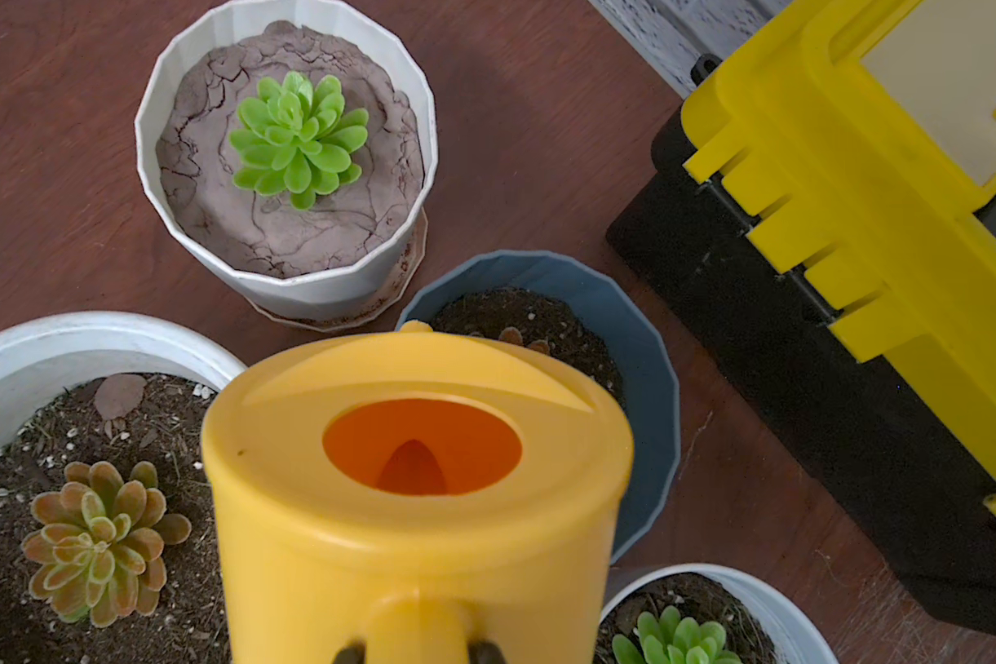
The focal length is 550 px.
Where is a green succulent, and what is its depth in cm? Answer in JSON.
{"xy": [296, 143], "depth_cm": 25.6}
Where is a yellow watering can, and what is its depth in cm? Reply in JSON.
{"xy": [394, 595], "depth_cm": 7.3}
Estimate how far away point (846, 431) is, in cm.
31.3
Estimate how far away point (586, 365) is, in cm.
28.6
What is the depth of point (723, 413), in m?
0.379
